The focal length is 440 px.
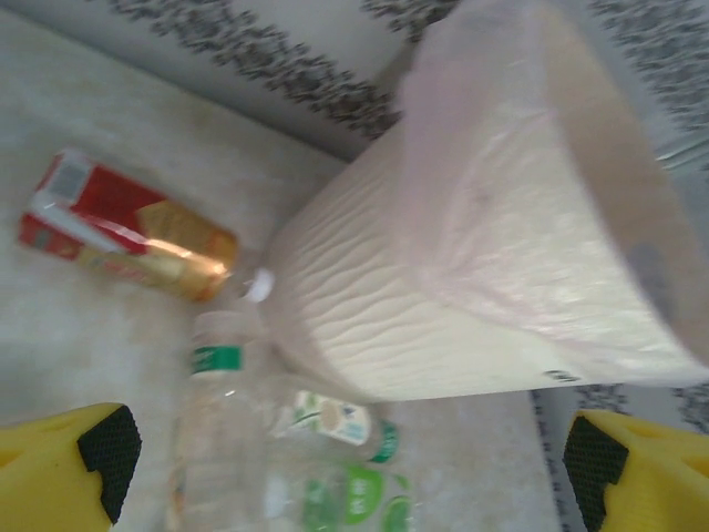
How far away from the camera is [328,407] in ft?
1.166

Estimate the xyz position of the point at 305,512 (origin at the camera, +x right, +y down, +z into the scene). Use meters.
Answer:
(-0.032, 0.186, 0.331)

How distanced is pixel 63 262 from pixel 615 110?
459 millimetres

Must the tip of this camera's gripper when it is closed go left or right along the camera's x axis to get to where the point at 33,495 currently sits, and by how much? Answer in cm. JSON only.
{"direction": "left", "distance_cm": 4.9}

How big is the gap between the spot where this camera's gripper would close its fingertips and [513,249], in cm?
13.9

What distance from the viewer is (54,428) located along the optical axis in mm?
78

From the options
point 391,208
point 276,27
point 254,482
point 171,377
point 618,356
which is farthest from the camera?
point 276,27

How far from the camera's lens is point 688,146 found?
627mm

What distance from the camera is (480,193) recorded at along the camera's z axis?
0.682 feet

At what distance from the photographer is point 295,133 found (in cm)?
53.3

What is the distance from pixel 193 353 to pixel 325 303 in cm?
11.8

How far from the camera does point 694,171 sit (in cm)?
63.4

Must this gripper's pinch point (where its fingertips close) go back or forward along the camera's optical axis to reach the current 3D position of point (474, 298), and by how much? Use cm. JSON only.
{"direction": "forward", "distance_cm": 13.0}

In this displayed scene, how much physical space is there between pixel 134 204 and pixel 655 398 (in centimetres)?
71.0

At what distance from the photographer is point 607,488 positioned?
8.0 centimetres

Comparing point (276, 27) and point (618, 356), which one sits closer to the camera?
point (618, 356)

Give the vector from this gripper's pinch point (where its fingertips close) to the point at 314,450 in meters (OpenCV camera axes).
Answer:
(-0.027, 0.110, 0.253)

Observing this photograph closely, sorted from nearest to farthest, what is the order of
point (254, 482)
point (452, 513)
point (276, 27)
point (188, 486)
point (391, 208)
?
point (391, 208), point (188, 486), point (254, 482), point (276, 27), point (452, 513)

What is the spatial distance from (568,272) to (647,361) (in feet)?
0.213

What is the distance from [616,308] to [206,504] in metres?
0.280

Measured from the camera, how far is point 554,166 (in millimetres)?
192

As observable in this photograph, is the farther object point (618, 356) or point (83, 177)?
point (83, 177)

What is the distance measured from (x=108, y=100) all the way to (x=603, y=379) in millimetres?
444

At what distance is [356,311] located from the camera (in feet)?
1.054

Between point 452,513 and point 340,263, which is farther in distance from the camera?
point 452,513

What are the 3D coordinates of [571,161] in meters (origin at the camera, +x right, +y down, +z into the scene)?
(0.101, -0.049, 0.194)

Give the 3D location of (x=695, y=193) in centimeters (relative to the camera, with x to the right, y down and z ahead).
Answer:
(50.7, -11.1, 62.8)
